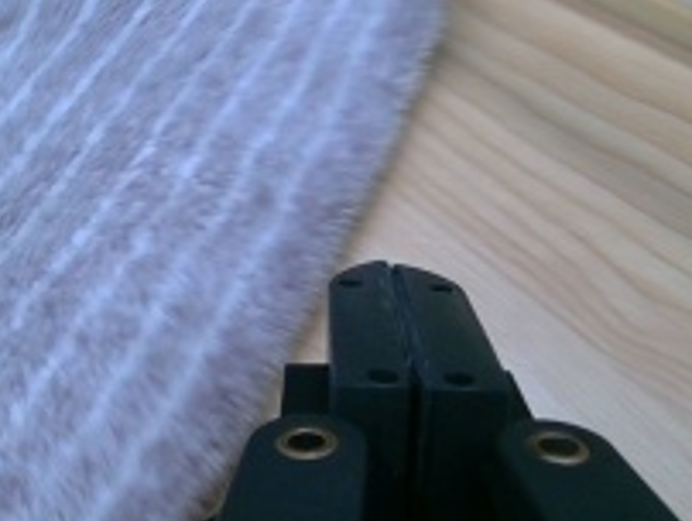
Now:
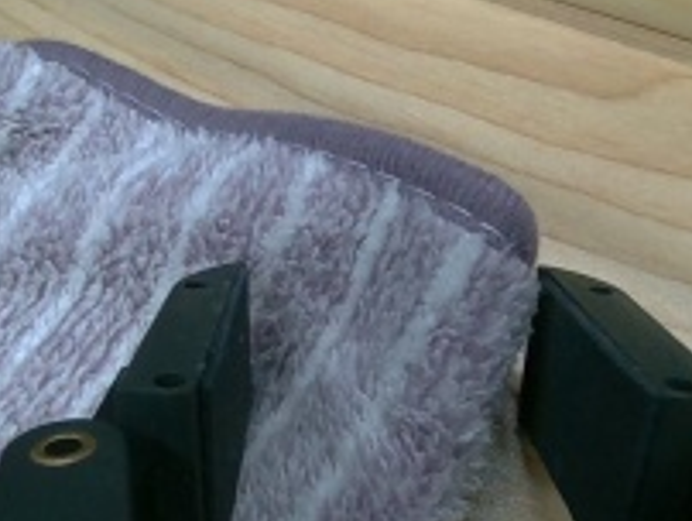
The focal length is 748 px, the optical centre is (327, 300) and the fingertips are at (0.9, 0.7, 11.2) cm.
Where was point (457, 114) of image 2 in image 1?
[663, 153]
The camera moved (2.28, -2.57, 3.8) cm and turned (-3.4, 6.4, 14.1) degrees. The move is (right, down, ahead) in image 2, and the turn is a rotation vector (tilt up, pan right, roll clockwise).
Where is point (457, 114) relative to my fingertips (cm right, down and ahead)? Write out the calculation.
In image 1: (663, 153)
Lens distortion: small
Corrected for the turn = (663, 153) rotated by (3.4, -6.4, -14.1) degrees = (523, 47)
Disparity in y = 47 − 114 = -67 px
Pixels from centre = 47 − 300 = -253 px
Depth = (focal length × move down − pixels from centre × move ahead) ÷ disparity = (748 × (-2.57) − (-253) × 3.8) ÷ (-67) = (-1922.36 − (-961.4)) ÷ (-67) = -960.96 ÷ (-67) = 14.3 cm
Right of the camera = (x − centre x) × depth ÷ focal length = (457 − 327) × 14.3 ÷ 748 = 2.5 cm
Down from the camera = (y − centre y) × depth ÷ focal length = (114 − 300) × 14.3 ÷ 748 = -3.6 cm
From the fingertips = (right, down, depth) − fingertips = (2.5, -3.6, 14.3) − (0.9, 0.7, 11.2) = (1.6, -4.3, 3.1) cm
If I closed now, would that point be between the fingertips? no
